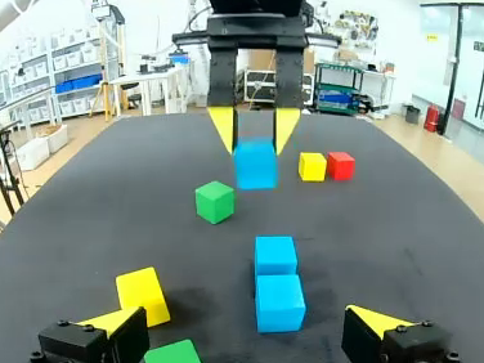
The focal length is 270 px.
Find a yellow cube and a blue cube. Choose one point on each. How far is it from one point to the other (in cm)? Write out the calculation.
Yellow cube: pixel (139, 288), depth: about 16.7 cm
Blue cube: pixel (279, 300), depth: about 16.8 cm
Offset across the image: about 9.4 cm
Depth offset = 16.8 - 16.7 = 0.1 cm
Straight-line distance = sqrt(offset across the image^2 + depth offset^2) = sqrt(9.4^2 + 0.1^2) = 9.4 cm
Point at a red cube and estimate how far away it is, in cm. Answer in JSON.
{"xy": [340, 162], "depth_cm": 36.0}
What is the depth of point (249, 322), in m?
0.187
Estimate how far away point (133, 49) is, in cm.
341.6
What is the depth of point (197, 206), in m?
0.287
